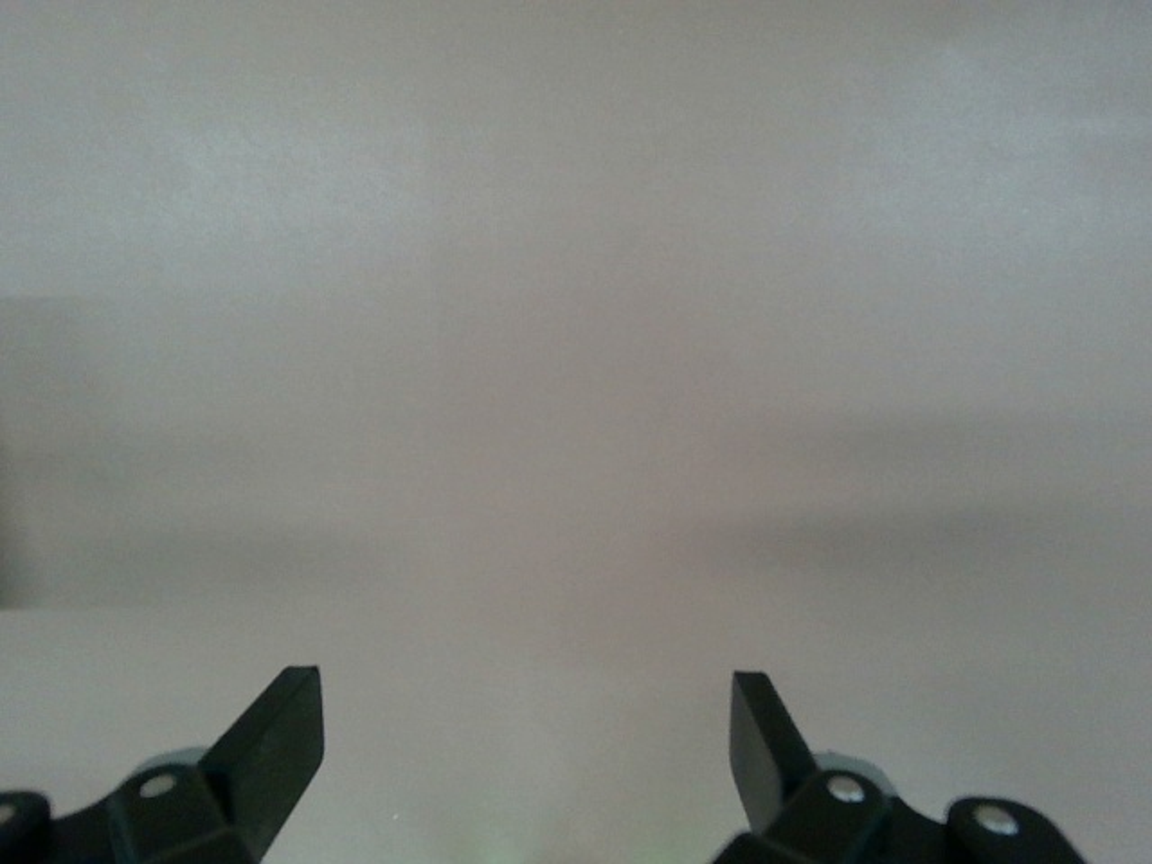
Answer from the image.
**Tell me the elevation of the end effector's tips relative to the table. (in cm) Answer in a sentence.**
The fingertips are 37.2 centimetres off the table.

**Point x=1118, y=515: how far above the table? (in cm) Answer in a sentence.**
Relative to the table, the height of point x=1118, y=515 is 0.0 centimetres.

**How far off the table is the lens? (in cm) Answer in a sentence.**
The camera is 51.9 centimetres above the table.

